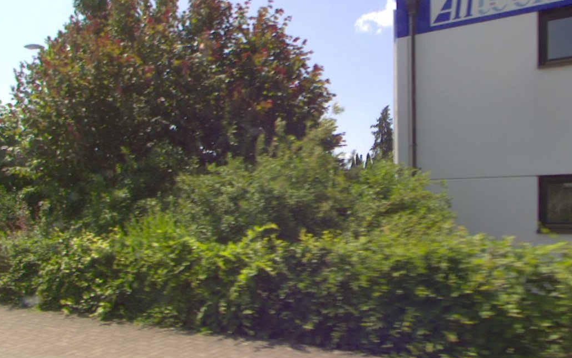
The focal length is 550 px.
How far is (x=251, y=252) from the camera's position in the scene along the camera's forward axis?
632 cm

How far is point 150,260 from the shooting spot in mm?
6191

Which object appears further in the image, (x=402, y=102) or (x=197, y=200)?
(x=402, y=102)

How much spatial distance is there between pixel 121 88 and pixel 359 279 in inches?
194

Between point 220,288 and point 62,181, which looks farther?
point 62,181

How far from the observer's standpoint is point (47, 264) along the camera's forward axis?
23.8 ft

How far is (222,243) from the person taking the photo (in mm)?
6645

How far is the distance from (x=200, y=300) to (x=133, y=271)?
95 cm

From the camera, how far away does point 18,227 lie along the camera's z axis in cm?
1032

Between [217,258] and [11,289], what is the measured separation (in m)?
4.20

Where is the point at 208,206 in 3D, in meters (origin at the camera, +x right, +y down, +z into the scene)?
(-0.98, 0.35, 7.03)

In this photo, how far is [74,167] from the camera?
378 inches

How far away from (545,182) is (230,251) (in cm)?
672

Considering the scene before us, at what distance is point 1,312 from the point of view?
296 inches

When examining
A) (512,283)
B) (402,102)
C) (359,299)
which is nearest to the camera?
(512,283)

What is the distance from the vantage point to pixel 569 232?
31.5 feet

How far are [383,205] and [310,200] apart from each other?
1581 mm

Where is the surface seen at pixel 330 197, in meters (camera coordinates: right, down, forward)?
(0.56, 0.22, 6.84)

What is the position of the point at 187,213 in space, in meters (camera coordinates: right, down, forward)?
(-1.23, 0.42, 6.90)

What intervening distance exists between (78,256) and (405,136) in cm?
690

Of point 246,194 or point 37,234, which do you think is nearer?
point 246,194

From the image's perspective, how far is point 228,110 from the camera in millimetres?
8255

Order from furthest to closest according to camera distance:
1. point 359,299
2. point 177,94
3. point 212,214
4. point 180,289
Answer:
point 177,94
point 212,214
point 180,289
point 359,299
